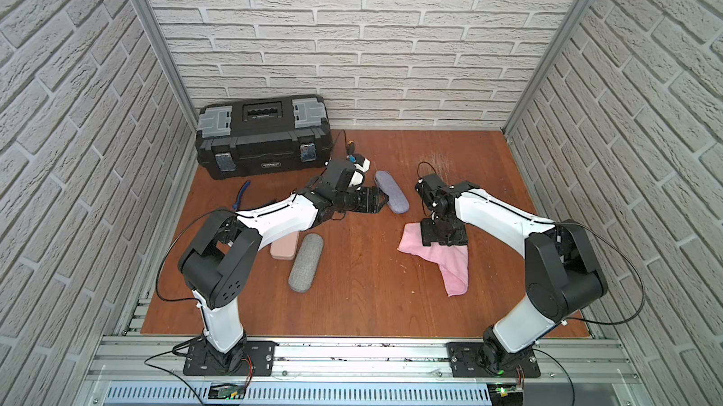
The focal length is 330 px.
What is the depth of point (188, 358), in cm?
75.1
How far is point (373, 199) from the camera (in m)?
0.81
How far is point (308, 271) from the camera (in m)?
0.86
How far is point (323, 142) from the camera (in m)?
1.00
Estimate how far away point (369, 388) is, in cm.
72.2
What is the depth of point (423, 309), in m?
0.83
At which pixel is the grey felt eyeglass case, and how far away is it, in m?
(307, 260), 0.872 m
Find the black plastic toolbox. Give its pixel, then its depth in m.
(247, 139), 0.972 m
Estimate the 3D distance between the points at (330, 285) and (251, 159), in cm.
43.6
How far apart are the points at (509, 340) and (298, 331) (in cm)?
46.6
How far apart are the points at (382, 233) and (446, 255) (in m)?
0.18
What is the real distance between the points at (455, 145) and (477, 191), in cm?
57.6
